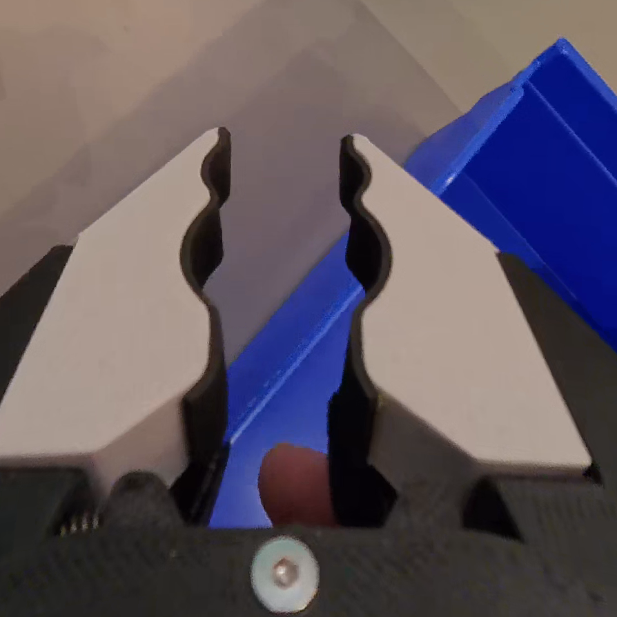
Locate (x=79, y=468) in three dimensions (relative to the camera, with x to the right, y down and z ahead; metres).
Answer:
(-0.026, 0.017, 0.066)

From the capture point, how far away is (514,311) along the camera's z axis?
3.38 inches

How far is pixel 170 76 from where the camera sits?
0.262 m

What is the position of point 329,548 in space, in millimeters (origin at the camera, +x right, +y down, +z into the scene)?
(2, 21, 58)

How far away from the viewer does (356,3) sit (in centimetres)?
29.9

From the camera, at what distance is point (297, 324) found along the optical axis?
0.228 metres

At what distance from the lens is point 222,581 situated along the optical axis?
5.5 cm

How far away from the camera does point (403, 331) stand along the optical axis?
3.24 inches

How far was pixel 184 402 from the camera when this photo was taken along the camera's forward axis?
0.238 feet

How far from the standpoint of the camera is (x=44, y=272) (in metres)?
0.088

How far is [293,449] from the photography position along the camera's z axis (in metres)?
0.126

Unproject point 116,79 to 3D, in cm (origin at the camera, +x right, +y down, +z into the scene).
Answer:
(-9.6, -11.4, 25.3)
